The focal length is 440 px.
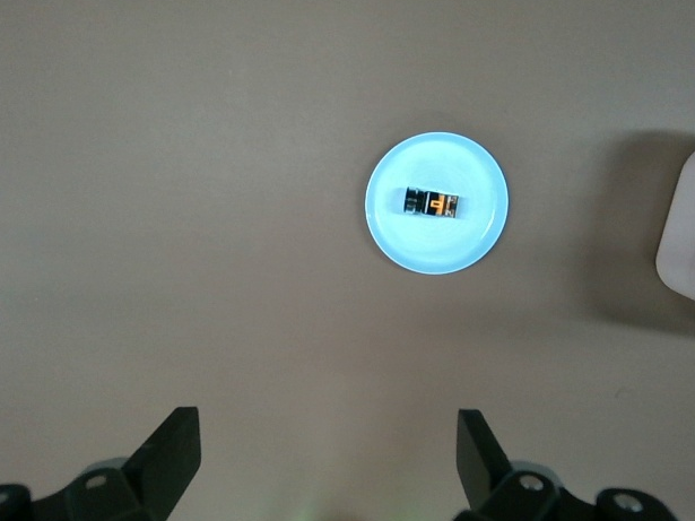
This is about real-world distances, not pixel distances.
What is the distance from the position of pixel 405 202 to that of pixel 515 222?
0.15 metres

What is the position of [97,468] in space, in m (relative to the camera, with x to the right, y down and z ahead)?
(-0.063, 0.053, 0.111)

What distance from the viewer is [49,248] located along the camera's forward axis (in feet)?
2.18

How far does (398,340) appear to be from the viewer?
2.060ft

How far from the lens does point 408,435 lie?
0.65 m

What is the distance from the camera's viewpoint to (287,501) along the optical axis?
69.3 cm

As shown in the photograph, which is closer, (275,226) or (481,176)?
(481,176)

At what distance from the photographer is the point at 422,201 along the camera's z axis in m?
0.56

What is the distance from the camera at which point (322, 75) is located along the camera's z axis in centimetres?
57.9

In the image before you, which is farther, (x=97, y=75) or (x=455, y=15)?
(x=97, y=75)

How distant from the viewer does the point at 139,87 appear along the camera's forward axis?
609 mm

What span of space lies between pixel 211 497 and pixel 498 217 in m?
0.63

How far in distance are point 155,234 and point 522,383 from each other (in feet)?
1.88

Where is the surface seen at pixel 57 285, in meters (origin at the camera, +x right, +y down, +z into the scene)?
(-0.445, 0.038, 0.674)

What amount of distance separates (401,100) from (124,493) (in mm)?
554

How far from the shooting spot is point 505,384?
2.036 ft

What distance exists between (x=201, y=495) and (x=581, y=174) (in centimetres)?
75.0

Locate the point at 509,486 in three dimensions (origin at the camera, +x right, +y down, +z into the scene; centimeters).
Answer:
(3.9, 5.4, 10.2)

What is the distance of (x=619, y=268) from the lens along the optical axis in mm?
576

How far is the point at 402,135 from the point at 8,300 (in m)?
0.65
